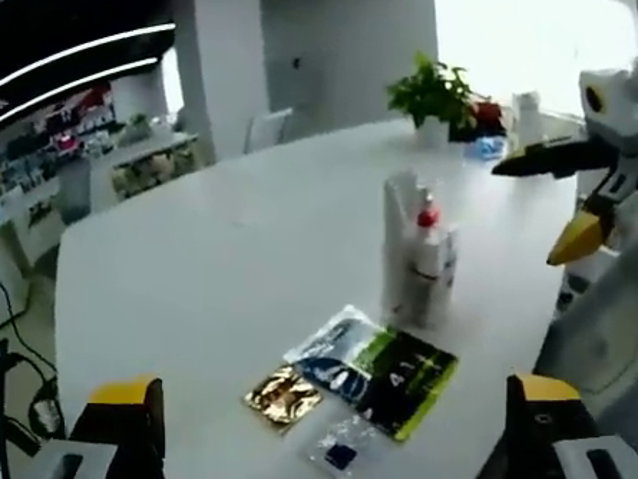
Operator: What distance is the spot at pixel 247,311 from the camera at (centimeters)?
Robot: 39.3
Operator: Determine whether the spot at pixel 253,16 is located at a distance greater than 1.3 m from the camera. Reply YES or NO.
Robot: YES.
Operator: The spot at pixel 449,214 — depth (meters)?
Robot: 0.587
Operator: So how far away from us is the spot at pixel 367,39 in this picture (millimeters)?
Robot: 2323
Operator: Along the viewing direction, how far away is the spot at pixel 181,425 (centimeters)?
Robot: 24.4
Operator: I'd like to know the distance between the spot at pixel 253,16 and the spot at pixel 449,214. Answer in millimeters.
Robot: 2757
